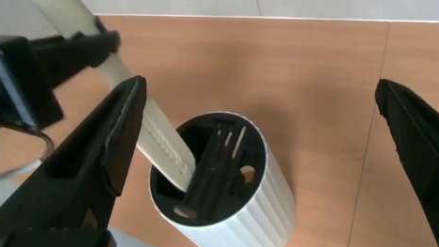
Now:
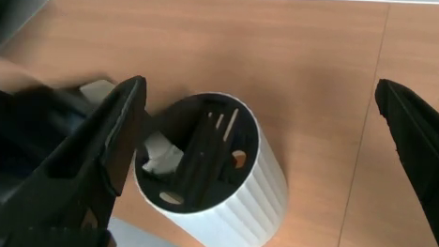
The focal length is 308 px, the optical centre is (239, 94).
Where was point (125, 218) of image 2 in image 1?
[138, 235]
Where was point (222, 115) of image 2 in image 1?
[231, 133]
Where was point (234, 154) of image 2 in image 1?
[242, 170]
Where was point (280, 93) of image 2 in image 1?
[286, 111]
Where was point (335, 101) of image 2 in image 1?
[339, 118]
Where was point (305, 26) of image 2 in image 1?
[308, 46]
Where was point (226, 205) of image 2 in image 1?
[237, 217]
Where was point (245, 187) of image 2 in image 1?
[254, 200]
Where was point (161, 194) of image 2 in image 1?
[175, 209]
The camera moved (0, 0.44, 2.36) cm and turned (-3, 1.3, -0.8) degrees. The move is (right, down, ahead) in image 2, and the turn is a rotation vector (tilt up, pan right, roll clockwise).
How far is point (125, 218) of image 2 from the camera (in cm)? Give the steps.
In image 1: (138, 235)
Lens distortion: small
With the camera's turn undone = (138, 235) rotated by (3, -1.3, 0.8) degrees = (131, 215)
Parallax in x = 131 - 125 = 6 px, too small to triangulate
Depth by eye ≈ 53.6 cm
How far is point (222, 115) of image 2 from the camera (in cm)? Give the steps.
In image 1: (231, 133)
Lens distortion: small
With the camera's turn undone = (231, 133) rotated by (3, -1.3, 0.8) degrees = (224, 117)
Parallax in x = 224 - 222 = 2 px, too small to triangulate
Depth by eye ≈ 36.5 cm
